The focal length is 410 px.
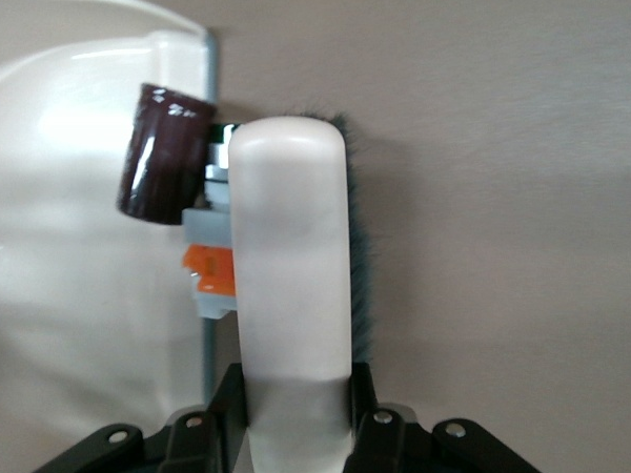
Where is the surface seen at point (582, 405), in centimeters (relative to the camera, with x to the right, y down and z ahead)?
(11.5, 7.3, 17.1)

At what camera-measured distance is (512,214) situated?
16.3 cm

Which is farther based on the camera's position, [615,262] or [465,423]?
[615,262]

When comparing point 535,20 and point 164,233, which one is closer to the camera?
point 535,20

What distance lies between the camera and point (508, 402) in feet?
0.58

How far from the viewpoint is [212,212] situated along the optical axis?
159 mm

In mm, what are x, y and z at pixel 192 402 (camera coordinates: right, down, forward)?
(-61, 83, 205)

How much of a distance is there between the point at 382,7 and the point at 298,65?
0.04 m

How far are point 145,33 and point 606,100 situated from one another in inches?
7.29

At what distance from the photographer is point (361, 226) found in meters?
0.17

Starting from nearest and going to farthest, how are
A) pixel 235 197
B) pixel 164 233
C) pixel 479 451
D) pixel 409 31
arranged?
pixel 479 451, pixel 235 197, pixel 409 31, pixel 164 233

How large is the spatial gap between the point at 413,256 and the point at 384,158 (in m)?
0.04

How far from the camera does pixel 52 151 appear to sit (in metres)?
0.19

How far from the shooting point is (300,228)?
0.13 meters

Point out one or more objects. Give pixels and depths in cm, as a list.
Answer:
- dark brown-black block [165,166]: 16.0 cm
- beige brush [290,255]: 13.3 cm

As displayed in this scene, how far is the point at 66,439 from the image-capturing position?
0.22 m

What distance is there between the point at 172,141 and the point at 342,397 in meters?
0.12

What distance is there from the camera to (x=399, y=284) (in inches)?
6.96
